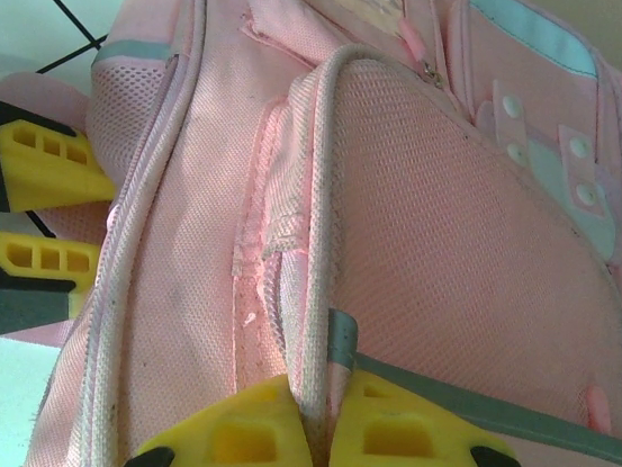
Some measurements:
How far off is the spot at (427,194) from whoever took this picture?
12.8 cm.
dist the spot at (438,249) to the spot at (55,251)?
15.8 cm.
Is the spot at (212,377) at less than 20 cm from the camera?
Yes.
